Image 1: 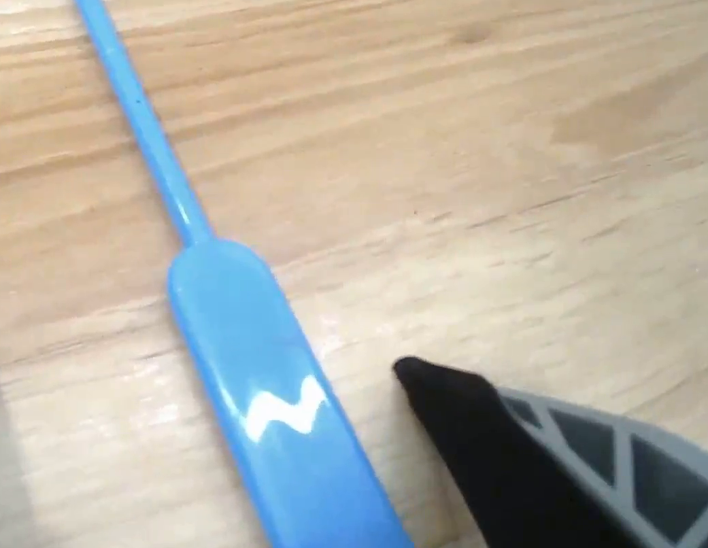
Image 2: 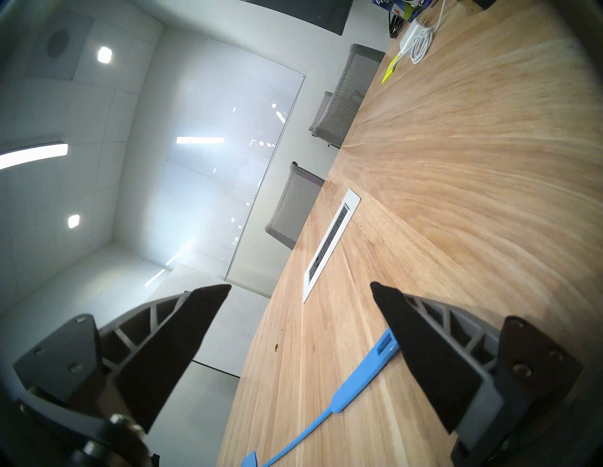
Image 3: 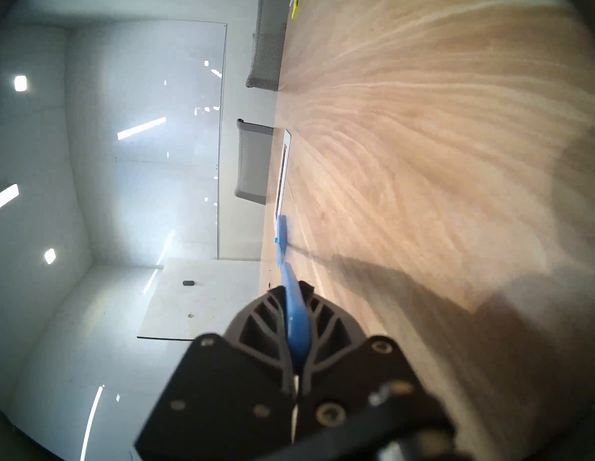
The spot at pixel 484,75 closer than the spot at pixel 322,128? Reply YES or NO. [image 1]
NO

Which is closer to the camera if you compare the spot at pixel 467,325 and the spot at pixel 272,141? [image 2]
the spot at pixel 467,325

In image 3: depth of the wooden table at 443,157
8.7 cm

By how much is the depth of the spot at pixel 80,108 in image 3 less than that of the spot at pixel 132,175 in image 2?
62.5 cm

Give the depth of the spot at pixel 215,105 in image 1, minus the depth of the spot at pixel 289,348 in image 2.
-28.4 cm

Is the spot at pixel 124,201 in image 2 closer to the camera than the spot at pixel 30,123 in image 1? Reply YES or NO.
NO

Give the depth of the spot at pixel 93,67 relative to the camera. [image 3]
203.9 cm

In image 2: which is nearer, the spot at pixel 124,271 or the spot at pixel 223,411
the spot at pixel 223,411

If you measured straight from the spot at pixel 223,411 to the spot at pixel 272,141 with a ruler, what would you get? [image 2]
280.9 cm

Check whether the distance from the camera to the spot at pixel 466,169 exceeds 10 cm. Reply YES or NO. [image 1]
YES

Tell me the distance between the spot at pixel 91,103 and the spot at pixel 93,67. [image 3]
39.6 cm

